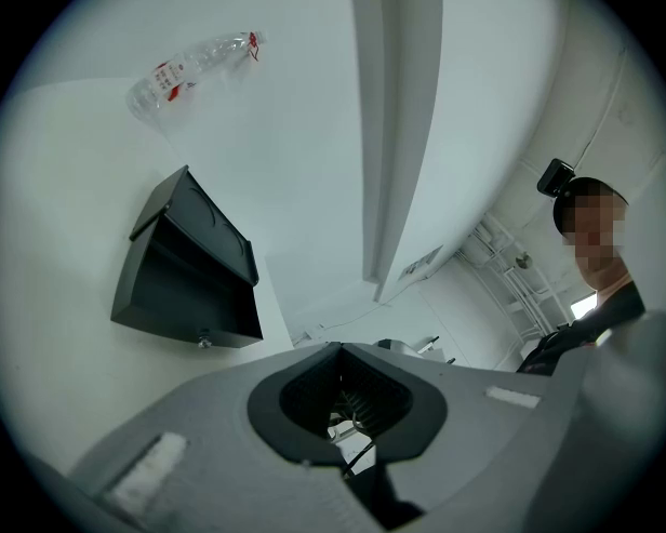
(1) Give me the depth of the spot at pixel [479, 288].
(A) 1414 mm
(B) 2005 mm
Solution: B
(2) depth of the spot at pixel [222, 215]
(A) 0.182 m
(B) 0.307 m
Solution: B
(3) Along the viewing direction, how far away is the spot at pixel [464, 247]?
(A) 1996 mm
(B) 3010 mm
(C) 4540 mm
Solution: A
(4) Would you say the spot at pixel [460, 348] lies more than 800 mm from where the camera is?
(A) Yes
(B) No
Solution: A
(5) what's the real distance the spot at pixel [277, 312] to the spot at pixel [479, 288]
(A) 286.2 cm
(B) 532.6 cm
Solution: A
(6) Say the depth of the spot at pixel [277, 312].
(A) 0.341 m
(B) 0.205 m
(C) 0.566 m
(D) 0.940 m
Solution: C
